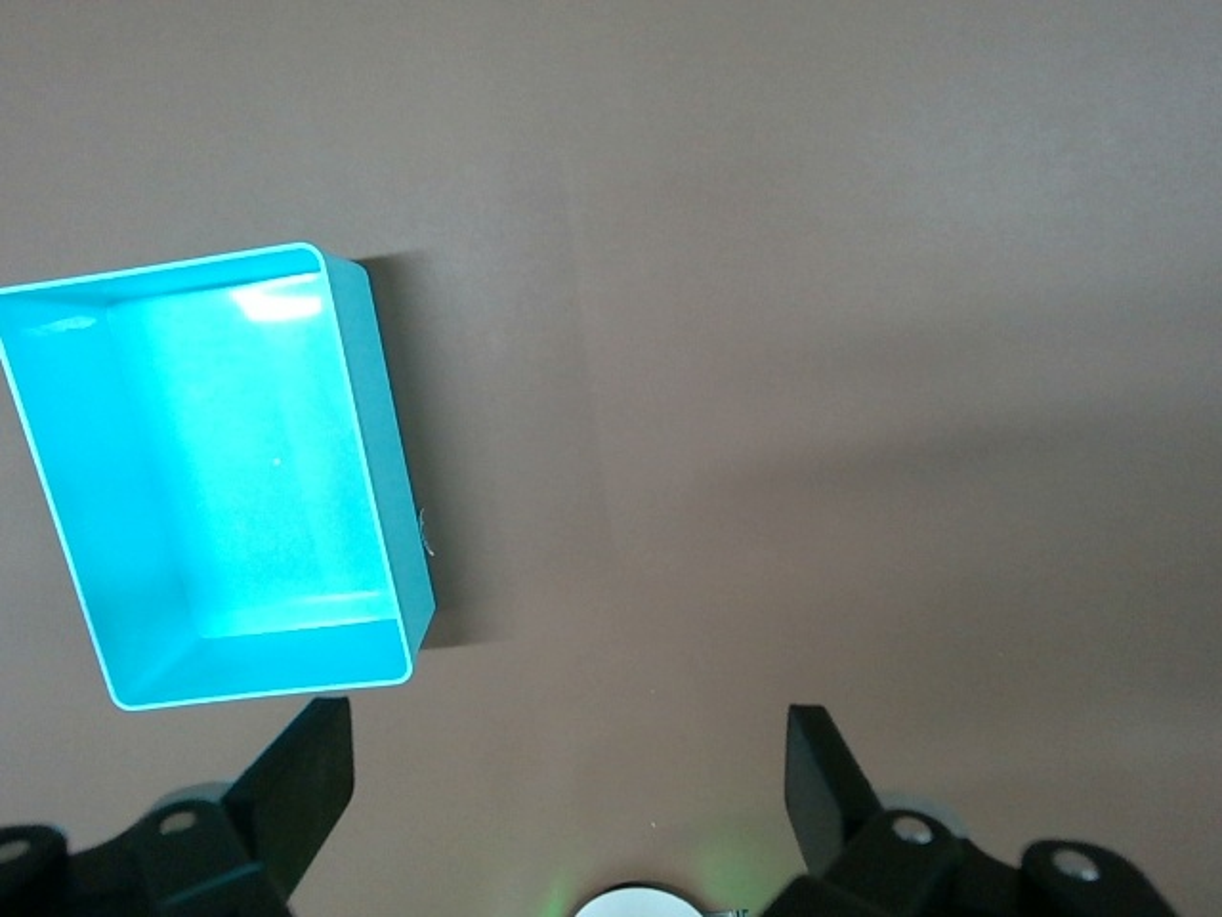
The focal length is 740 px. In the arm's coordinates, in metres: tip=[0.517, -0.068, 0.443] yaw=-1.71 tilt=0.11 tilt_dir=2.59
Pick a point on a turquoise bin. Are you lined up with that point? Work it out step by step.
Turquoise bin: pixel (382, 459)
Going straight down, the gripper lands at: (629, 438)
Offset right in the picture ≈ -0.188 m
Offset up in the picture ≈ -0.005 m
Picture right, in the arm's axes = (cos(yaw), sin(yaw)) = (cos(-1.71), sin(-1.71)) = (-0.139, -0.990)
Picture up, in the arm's axes = (-sin(yaw), cos(yaw)) = (0.990, -0.139)
Move = offset right * picture right + offset up * picture up = -0.188 * (-0.139, -0.990) + (-0.005) * (0.990, -0.139) = (0.021, 0.187) m
Target = tip + move = (0.517, -0.068) + (0.021, 0.187) = (0.538, 0.119) m
Length of the move = sqrt(0.021^2 + 0.187^2) = 0.188 m
Lined up (within 0.02 m)? 0.188 >= 0.02, so no
